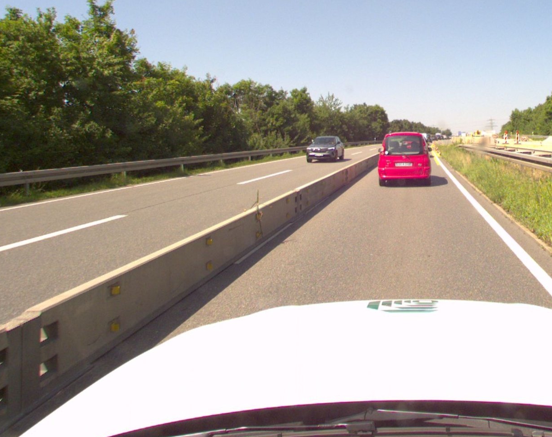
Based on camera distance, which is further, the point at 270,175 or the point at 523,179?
the point at 270,175

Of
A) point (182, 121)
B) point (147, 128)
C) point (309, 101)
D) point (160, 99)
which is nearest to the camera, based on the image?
point (147, 128)

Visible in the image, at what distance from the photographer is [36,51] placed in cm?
1826

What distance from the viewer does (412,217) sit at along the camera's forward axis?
8009mm

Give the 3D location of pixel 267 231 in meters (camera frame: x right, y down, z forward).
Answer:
(-0.05, 0.18, 7.12)

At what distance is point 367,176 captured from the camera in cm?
1644

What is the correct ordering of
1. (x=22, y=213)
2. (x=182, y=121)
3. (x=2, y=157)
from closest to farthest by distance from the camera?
(x=22, y=213) < (x=2, y=157) < (x=182, y=121)

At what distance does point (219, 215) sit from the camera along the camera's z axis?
31.6ft

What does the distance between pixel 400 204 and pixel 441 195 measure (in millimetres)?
1555

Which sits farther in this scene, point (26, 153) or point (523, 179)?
point (26, 153)

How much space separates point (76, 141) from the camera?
18.4 meters

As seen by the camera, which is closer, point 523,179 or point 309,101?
point 523,179

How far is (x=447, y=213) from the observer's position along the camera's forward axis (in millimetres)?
8117

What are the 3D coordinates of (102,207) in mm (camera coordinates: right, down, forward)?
(-3788, -364, 11783)

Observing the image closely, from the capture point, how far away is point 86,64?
1966cm

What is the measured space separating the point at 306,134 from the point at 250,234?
145 ft

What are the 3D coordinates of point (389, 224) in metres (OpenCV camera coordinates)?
(1.97, 0.15, 7.48)

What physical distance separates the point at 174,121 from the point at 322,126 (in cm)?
4209

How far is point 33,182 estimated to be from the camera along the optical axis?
1408 cm

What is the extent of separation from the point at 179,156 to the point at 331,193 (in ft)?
41.9

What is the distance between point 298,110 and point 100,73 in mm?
40114

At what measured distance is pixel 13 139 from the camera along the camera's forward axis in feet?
54.6

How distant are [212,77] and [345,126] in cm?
4107
